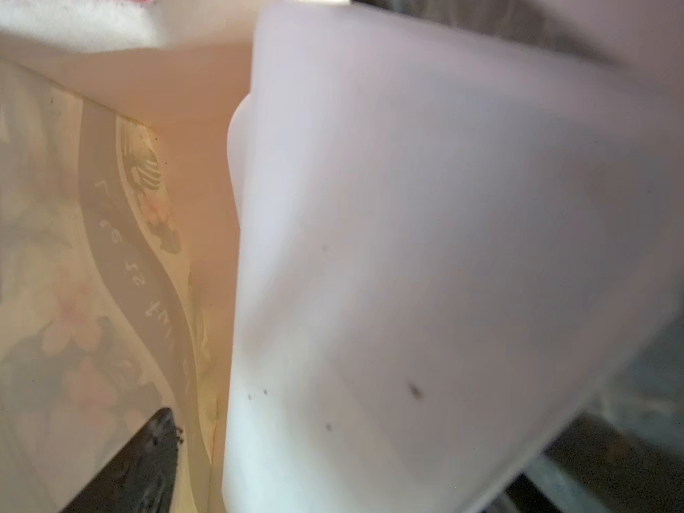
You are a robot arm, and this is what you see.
**Question:** If I wanted my jaws lined up with the bag seen at x=65, y=354, how far would I slide sideways? A rough figure will do. Reply in plain English.
**Answer:** About 112 mm to the left, I think.

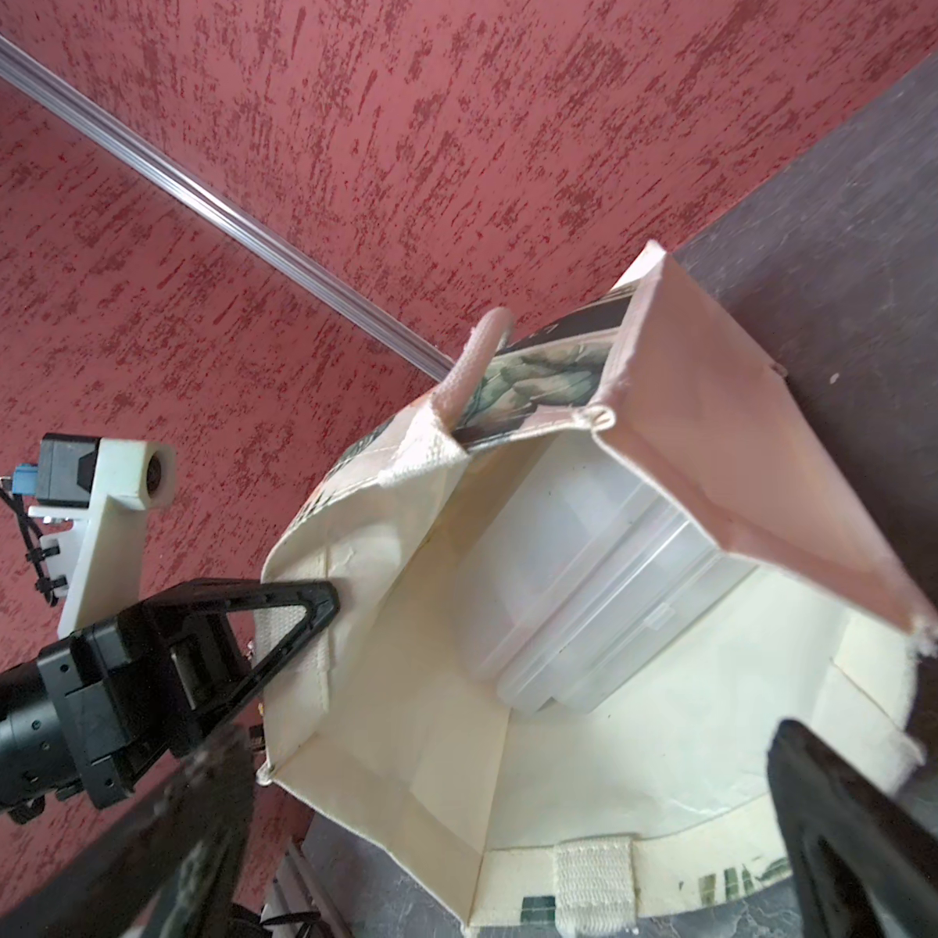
**Question:** If I wanted my jaws lined up with the canvas bag seen at x=581, y=822, how far would I slide sideways? A rough figure will do. Reply in plain English.
**Answer:** About 41 mm to the right, I think.

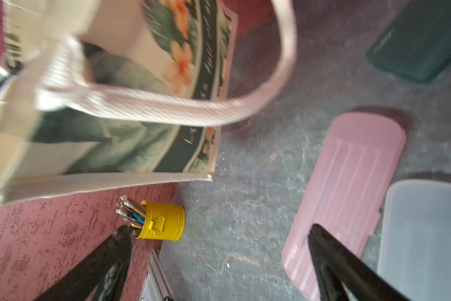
**Question:** If I wanted my jaws lined up with the bag seen at x=97, y=97, how far would I slide sideways? A rough figure will do. Reply in plain English.
**Answer:** About 69 mm to the left, I think.

